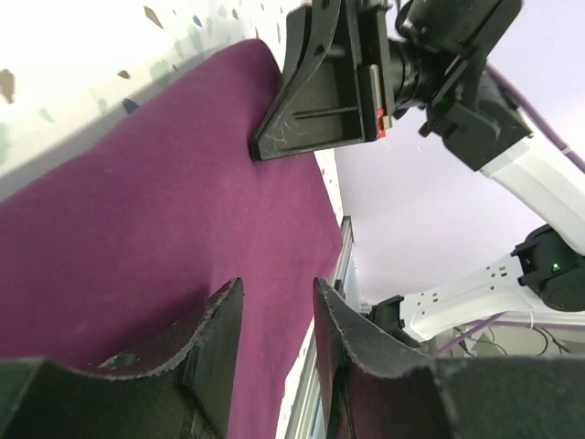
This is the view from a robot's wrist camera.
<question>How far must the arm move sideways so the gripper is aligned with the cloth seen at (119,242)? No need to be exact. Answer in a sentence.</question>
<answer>The lateral move that lines the hand up with the cloth is 6 cm left.</answer>
